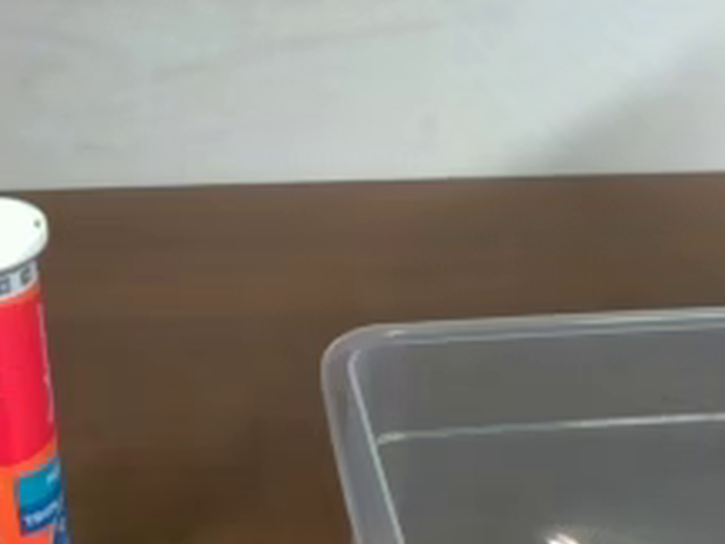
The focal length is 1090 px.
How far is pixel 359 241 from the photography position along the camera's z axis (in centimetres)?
57.3

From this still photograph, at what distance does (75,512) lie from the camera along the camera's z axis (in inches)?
14.63

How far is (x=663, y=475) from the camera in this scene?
33.1 cm

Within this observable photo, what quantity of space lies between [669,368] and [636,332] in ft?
0.055

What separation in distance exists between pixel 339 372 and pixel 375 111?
37.3 centimetres

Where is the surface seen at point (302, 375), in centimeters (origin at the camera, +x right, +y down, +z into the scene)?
(-2.6, 4.4, 45.8)

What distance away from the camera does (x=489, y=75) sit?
0.633 metres

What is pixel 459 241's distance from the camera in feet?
1.898

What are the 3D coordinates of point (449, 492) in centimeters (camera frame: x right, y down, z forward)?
(2.5, 6.5, 31.9)

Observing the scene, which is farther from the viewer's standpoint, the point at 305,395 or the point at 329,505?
the point at 305,395

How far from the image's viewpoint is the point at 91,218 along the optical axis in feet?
1.911

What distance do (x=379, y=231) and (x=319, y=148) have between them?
0.079 metres

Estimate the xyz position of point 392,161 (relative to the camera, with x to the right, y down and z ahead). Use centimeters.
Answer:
(1.6, -6.4, 64.8)

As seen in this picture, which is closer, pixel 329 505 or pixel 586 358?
pixel 586 358

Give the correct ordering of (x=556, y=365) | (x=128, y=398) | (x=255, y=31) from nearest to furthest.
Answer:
(x=556, y=365), (x=128, y=398), (x=255, y=31)

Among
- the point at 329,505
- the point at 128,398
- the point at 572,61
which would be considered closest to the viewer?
the point at 329,505

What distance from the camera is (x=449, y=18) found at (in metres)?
0.615

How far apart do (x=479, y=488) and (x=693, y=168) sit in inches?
16.34

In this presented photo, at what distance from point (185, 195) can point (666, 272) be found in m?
0.263

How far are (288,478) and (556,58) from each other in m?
0.338

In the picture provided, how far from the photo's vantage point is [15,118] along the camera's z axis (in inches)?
23.56

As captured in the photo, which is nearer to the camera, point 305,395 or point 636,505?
point 636,505

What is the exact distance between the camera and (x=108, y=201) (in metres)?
0.606
